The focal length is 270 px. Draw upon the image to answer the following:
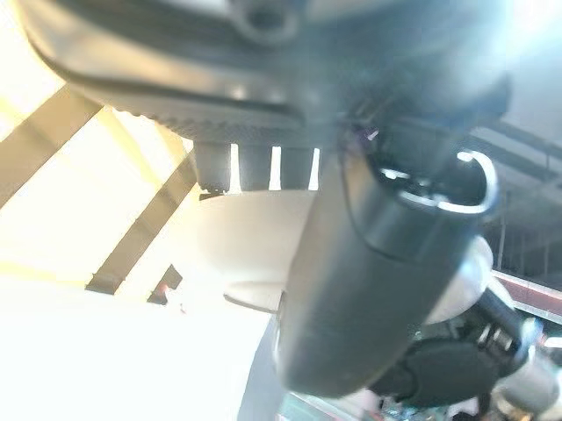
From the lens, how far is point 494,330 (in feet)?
0.736

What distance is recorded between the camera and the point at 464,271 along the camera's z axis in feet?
0.372

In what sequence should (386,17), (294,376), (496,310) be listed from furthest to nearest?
(496,310) → (294,376) → (386,17)

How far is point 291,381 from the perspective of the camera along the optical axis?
3.40 inches

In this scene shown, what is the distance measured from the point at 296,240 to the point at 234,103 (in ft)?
0.141

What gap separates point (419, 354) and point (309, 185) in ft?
0.711

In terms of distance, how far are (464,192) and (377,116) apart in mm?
26

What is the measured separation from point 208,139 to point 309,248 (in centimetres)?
4.6

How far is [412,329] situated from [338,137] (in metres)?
0.050

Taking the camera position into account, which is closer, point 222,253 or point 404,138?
point 404,138

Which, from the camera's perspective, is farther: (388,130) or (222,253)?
(222,253)

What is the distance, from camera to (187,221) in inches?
3.77

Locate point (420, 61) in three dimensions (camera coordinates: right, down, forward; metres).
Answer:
(0.026, -0.032, 0.054)

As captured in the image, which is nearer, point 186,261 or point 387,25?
point 387,25

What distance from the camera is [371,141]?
0.061 m

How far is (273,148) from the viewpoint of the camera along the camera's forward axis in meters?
0.098

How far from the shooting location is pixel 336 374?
0.076 m

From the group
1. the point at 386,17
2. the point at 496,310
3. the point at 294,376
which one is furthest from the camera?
the point at 496,310

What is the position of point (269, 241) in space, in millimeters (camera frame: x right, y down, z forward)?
(-8, 7, 88)

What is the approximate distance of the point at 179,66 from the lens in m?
0.056

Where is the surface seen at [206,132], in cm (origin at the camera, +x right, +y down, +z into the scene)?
(-2.5, -2.6, 7.7)

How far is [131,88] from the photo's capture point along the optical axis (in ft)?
0.197

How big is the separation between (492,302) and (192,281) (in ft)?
0.737
